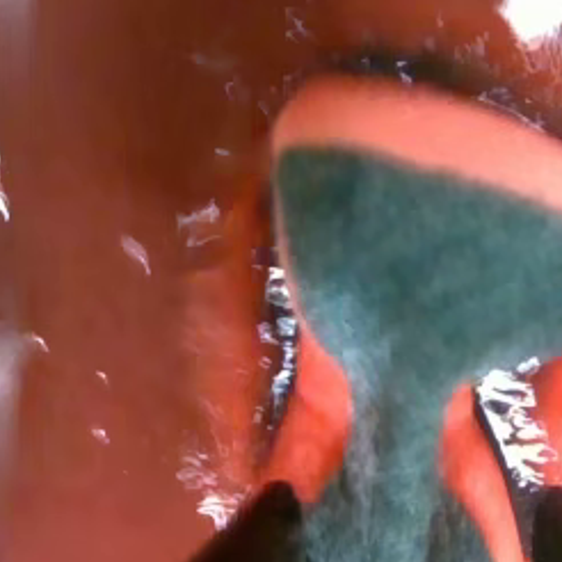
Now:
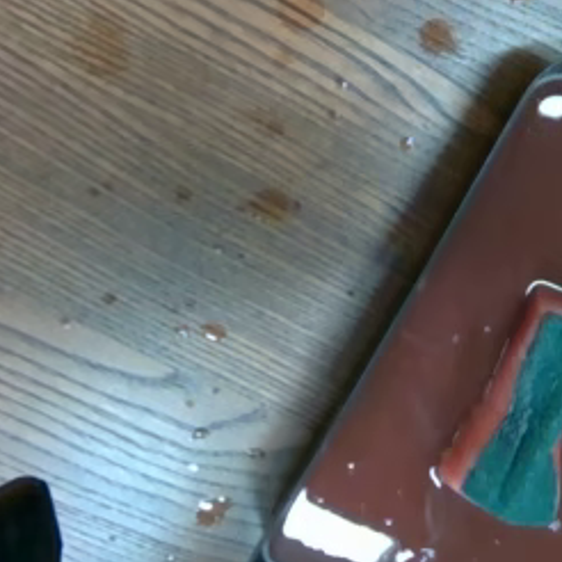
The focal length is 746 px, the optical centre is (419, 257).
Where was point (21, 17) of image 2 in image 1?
out of view
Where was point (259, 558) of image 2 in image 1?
out of view
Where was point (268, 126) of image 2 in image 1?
out of view
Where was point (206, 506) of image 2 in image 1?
out of view
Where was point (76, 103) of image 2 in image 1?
out of view
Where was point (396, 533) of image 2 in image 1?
out of view
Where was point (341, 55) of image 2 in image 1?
out of view
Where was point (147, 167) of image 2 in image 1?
out of view
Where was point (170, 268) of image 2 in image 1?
out of view
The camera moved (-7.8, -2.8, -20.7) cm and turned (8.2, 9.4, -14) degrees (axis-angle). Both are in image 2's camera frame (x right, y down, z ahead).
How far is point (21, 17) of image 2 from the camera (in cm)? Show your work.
Match in image 1: out of view, so can't triangulate
Depth by eye ≈ 27.5 cm
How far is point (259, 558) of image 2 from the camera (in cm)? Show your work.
Match in image 1: out of view, so can't triangulate
Depth by eye ≈ 33.3 cm
